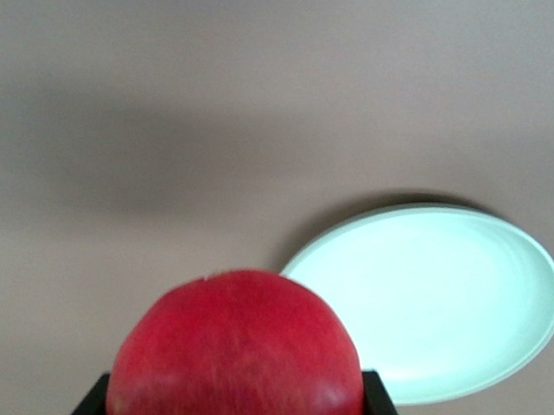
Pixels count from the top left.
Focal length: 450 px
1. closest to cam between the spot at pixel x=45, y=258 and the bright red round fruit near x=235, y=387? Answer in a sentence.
The bright red round fruit near x=235, y=387 is in front.
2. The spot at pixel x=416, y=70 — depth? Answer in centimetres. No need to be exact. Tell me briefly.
27 cm.
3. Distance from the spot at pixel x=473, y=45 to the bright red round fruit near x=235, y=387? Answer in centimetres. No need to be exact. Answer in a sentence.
It comes to 24 cm.
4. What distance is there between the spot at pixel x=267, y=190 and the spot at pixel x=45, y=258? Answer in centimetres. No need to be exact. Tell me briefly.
Around 20 cm.
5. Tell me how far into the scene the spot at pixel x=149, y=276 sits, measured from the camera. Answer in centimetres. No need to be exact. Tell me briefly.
38 cm or so.
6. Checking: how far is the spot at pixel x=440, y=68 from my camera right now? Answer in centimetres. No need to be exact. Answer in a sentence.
It's roughly 27 cm from the lens.
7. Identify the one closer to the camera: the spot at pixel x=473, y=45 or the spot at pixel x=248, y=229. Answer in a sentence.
That's the spot at pixel x=473, y=45.
